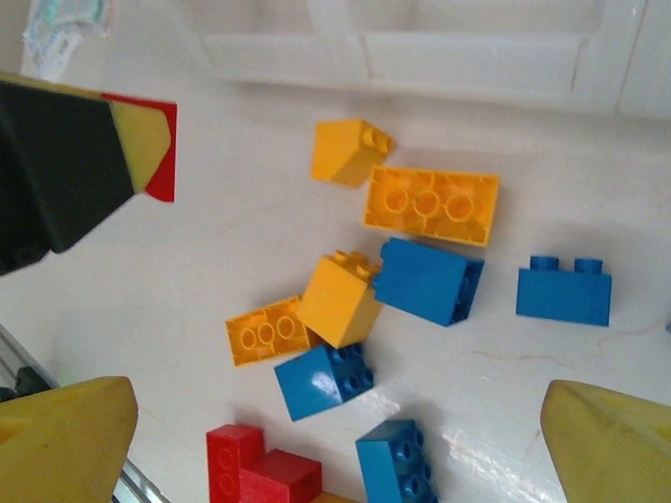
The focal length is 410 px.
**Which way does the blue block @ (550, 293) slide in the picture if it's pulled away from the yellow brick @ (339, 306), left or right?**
Right

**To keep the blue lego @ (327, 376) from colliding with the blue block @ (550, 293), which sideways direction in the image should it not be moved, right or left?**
Right

